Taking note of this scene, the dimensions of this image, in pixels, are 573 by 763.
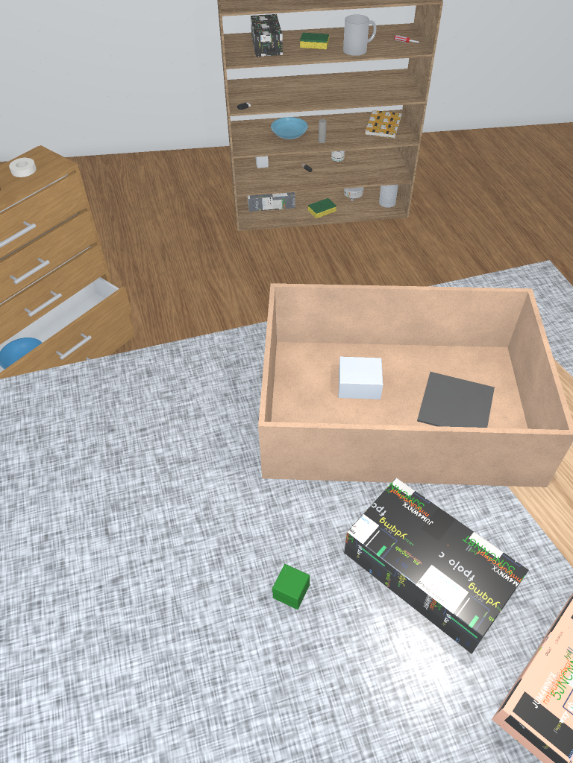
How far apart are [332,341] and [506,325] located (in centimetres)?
26.8

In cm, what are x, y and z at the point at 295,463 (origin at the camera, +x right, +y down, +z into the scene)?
(1.1, 10.6, 83.6)

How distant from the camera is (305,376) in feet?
3.219

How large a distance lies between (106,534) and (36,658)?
0.160 metres

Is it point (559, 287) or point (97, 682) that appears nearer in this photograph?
point (97, 682)

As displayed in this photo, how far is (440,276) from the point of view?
8.039 feet

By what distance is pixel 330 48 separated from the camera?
222.5 cm

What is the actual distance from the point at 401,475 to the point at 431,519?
0.316ft

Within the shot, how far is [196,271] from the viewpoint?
8.140 feet

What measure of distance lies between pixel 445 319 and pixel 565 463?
26.8 cm

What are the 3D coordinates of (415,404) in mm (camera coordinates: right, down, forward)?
(189, 35, 944)

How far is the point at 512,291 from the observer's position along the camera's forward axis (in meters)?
0.928

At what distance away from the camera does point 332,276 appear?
245.6 cm

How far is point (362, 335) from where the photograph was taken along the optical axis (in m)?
1.010

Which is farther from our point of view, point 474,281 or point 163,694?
point 474,281

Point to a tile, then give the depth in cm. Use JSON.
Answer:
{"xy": [455, 402], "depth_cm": 94.1}

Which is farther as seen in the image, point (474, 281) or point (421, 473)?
point (474, 281)

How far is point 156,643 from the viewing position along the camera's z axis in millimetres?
730
